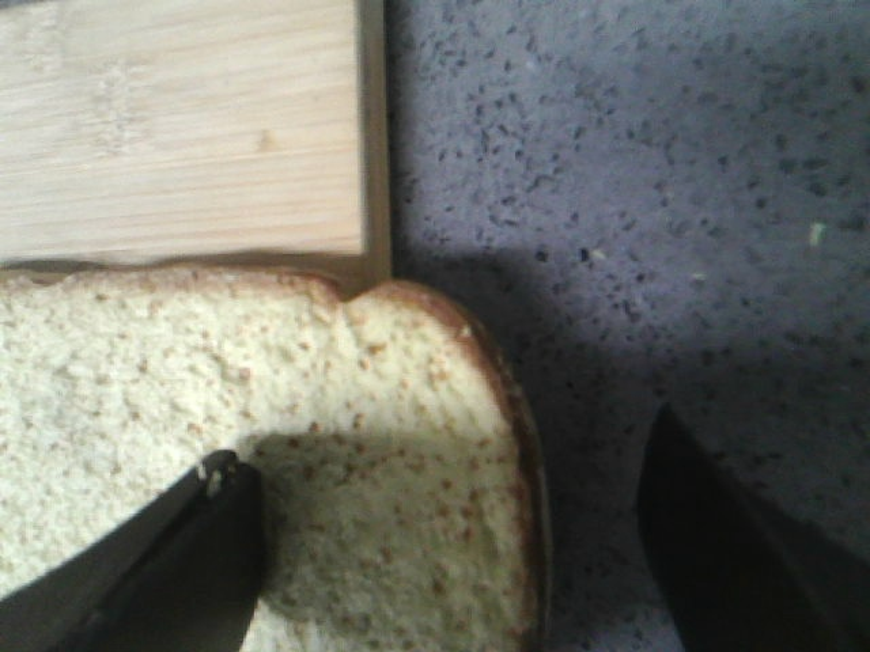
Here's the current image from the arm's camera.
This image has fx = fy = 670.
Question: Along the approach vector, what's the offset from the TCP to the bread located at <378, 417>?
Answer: 8 mm

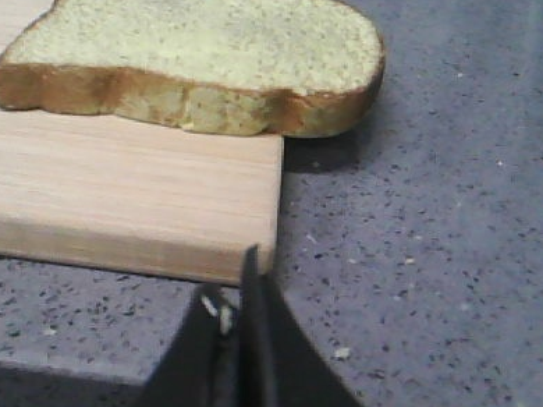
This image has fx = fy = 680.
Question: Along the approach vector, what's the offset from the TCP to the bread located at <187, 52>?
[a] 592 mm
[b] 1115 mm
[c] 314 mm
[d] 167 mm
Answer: d

